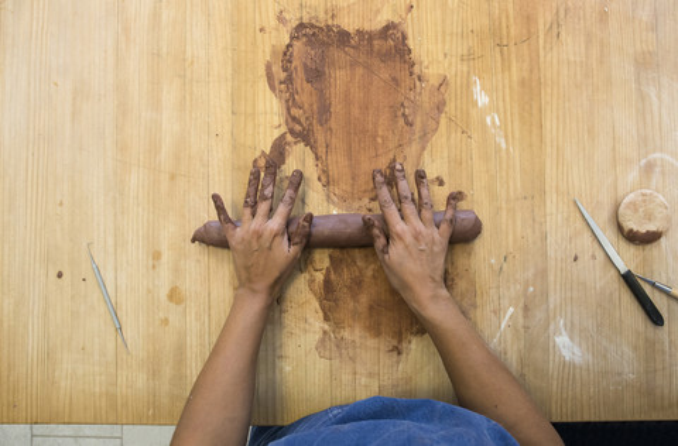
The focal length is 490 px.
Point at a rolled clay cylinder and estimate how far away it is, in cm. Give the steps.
Location: (343, 229)
Edges: (194, 234), (482, 226)
Apparent size = sqrt((482 - 194)**2 + (234 - 226)**2) = 288 px
True size ~ 35.8 cm
Distance = focal length * true size / apparent size = 490 * 35.8 / 288 = 60.9 cm
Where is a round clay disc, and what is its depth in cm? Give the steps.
Location: (643, 216)
Edges: (629, 240), (657, 194)
Apparent size = sqrt((657 - 629)**2 + (240 - 194)**2) = 54 px
True size ~ 6.8 cm
Distance = focal length * true size / apparent size = 490 * 6.8 / 54 = 61.7 cm
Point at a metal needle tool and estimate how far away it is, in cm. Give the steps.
Location: (106, 298)
Edges: (88, 243), (127, 352)
Apparent size = sqrt((127 - 88)**2 + (352 - 243)**2) = 116 px
True size ~ 15.0 cm
Distance = focal length * true size / apparent size = 490 * 15.0 / 116 = 63.4 cm
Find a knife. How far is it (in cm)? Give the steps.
Location: (623, 270)
Edges: (575, 198), (661, 325)
Apparent size = sqrt((661 - 575)**2 + (325 - 198)**2) = 153 px
True size ~ 19.2 cm
Distance = focal length * true size / apparent size = 490 * 19.2 / 153 = 61.5 cm
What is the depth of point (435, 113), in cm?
63.1
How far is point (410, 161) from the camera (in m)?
0.630
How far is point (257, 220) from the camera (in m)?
0.599
